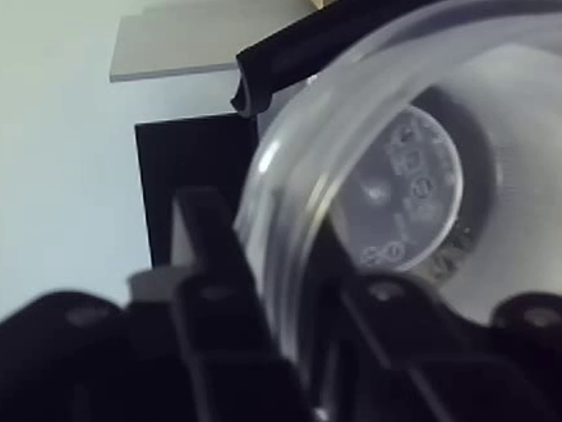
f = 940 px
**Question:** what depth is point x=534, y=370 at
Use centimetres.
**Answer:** Roughly 12.7 cm from the viewpoint.

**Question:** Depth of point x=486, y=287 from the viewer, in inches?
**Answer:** I'd say 8.0 in.

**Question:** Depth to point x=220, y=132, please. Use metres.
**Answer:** About 3.078 m from the camera.

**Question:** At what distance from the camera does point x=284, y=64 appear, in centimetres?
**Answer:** Approximately 158.1 cm.

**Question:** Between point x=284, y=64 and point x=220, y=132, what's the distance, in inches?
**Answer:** The distance is about 59.4 in.

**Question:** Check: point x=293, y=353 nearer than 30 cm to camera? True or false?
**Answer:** True

